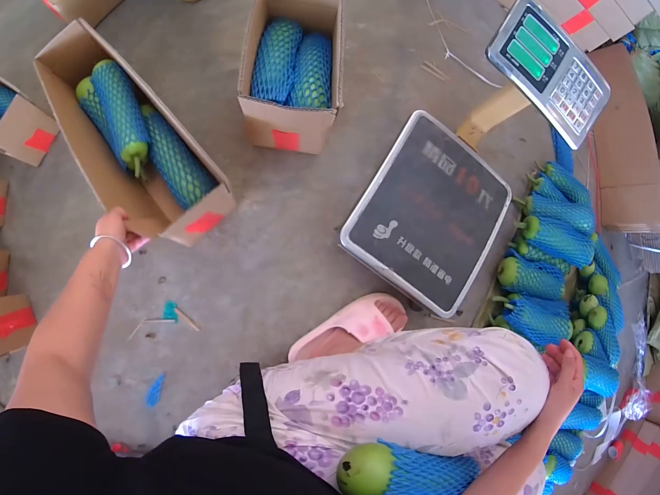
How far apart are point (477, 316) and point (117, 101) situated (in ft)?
3.029

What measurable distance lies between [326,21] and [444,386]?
0.594 metres

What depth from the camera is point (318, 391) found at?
373 mm

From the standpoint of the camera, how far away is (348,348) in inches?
23.46

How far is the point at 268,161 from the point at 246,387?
43.9 cm

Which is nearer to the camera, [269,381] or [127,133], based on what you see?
[269,381]

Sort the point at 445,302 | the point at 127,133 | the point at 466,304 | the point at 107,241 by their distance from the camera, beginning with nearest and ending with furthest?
the point at 107,241
the point at 127,133
the point at 445,302
the point at 466,304

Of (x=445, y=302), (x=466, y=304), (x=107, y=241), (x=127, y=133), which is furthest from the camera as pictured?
(x=466, y=304)

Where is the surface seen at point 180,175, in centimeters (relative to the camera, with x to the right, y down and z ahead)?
(-27.0, -13.5, 54.2)

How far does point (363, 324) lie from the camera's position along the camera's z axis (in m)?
0.623

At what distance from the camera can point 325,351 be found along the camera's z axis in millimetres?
615

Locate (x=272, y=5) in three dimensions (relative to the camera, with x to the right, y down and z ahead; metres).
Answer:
(-0.080, -0.451, 0.476)

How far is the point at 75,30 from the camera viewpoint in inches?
15.42

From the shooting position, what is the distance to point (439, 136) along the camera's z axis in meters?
0.626

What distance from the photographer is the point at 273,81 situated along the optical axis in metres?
0.468

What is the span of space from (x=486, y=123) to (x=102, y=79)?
833 millimetres

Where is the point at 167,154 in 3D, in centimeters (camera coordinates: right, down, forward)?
(-29.9, -17.7, 53.5)

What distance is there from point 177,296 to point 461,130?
0.728m

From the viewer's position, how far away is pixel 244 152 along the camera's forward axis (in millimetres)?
640

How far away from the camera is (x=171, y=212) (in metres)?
0.601

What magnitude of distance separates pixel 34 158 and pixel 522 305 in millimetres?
1195

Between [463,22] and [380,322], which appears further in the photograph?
[463,22]
